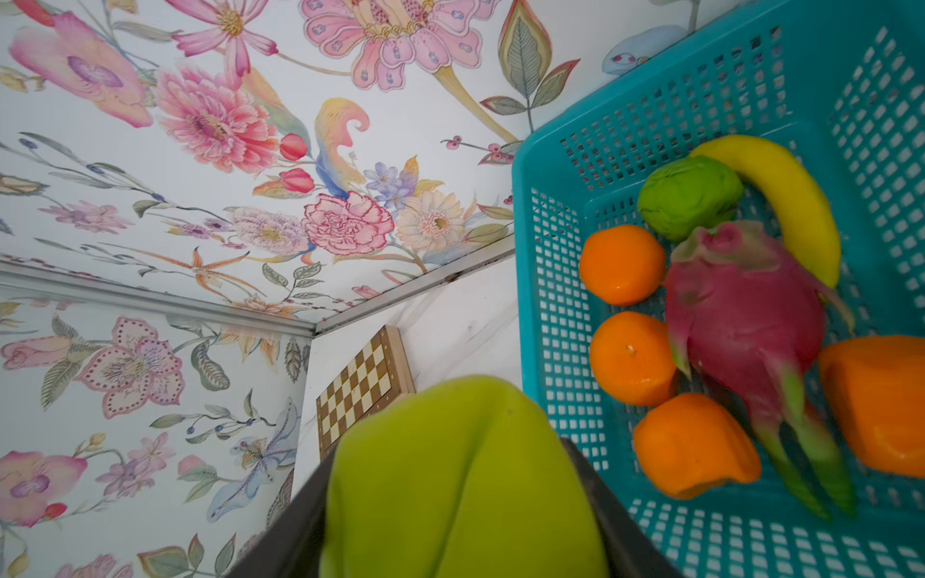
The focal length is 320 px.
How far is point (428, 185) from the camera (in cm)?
40.6
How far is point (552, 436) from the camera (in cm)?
8.0
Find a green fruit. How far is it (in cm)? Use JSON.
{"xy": [692, 193], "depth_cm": 26.1}
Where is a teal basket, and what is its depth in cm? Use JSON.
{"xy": [801, 73], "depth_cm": 25.1}
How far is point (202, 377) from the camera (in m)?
0.677
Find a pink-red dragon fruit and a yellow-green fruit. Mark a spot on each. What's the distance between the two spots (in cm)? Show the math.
Pink-red dragon fruit: at (743, 306), depth ~ 20.3 cm
Yellow-green fruit: at (457, 494), depth ~ 6.8 cm
Gap in the image plane ~ 18.4 cm
Depth gap = 20.3 - 6.8 = 13.5 cm
Total distance = sqrt(gap in the image plane**2 + depth gap**2) = sqrt(18.4**2 + 13.5**2) = 22.8 cm
